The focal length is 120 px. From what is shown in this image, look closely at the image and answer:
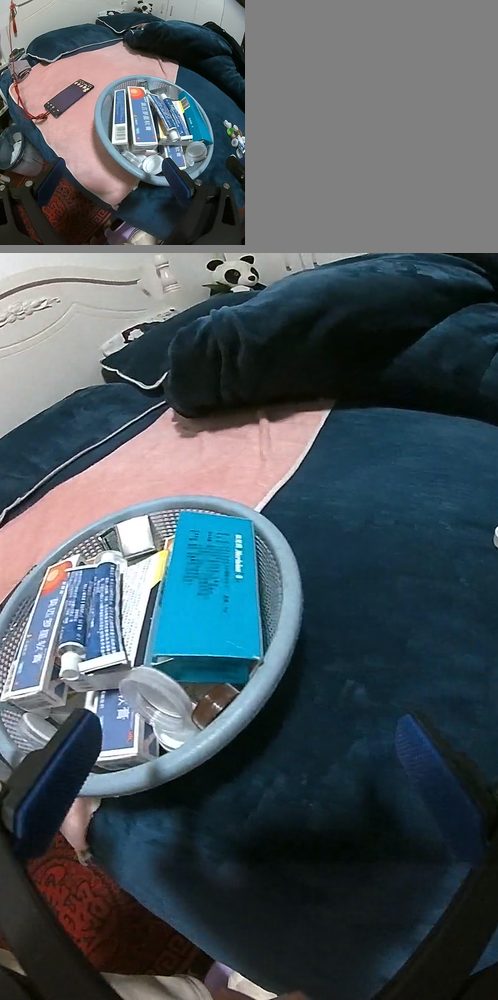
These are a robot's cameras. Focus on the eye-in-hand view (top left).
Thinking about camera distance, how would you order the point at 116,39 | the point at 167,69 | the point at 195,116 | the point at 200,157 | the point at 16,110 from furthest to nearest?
the point at 116,39, the point at 167,69, the point at 16,110, the point at 195,116, the point at 200,157

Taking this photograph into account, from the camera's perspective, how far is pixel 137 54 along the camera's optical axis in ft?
1.91

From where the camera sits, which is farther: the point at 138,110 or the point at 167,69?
the point at 167,69

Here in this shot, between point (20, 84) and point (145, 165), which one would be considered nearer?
point (145, 165)

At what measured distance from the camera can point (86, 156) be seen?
0.783ft

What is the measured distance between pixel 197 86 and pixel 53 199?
1.02 m

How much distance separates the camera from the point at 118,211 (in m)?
0.20

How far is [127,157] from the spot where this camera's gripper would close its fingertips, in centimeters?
4.5

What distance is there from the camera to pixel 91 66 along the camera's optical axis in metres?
0.42

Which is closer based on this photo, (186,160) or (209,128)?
(186,160)

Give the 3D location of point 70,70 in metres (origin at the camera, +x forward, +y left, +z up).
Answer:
(0.380, 0.195, 0.199)

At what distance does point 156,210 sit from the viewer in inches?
6.91

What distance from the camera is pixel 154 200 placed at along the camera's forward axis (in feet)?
0.61

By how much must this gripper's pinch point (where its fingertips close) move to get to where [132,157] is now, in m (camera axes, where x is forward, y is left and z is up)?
(0.039, -0.023, -0.013)

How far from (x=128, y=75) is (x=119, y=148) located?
330 mm

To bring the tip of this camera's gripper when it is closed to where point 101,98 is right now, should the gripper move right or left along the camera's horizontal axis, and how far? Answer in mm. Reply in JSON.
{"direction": "left", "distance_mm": 31}

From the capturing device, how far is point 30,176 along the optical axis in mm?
500

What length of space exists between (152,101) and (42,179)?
0.650 feet

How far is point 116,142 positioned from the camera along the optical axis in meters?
0.17

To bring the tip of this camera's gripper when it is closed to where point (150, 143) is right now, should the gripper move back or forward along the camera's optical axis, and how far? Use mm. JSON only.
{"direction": "forward", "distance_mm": 31}

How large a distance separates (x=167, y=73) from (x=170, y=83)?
26.1cm

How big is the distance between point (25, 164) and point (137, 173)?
1.995 ft

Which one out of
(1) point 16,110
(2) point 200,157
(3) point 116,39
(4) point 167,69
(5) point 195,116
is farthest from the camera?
(3) point 116,39

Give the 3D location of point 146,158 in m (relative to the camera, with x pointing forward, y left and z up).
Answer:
(0.182, -0.041, -0.059)

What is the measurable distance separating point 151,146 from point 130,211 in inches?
6.05

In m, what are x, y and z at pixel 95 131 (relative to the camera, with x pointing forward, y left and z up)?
(0.267, 0.063, -0.021)

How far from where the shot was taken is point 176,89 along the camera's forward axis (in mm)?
224
